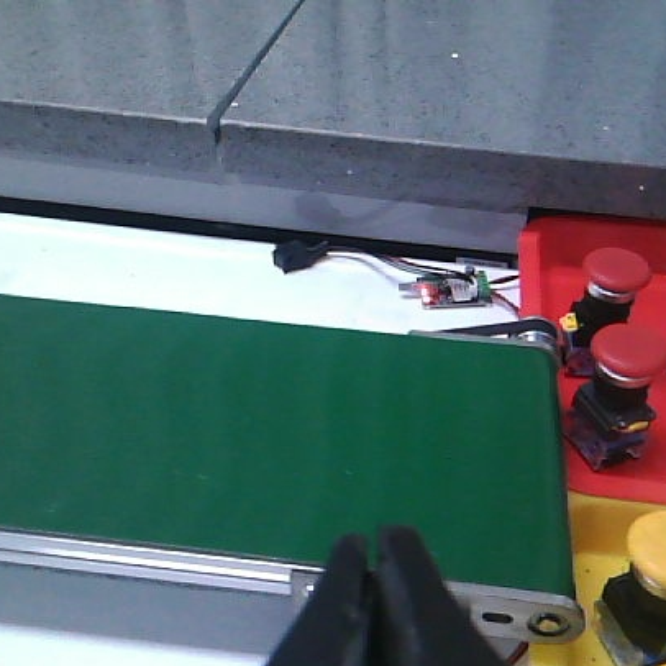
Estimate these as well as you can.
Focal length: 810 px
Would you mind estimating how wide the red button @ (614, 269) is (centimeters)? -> About 3.5 centimeters, judging by the image.
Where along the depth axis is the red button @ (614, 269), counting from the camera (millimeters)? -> 453 millimeters, roughly.
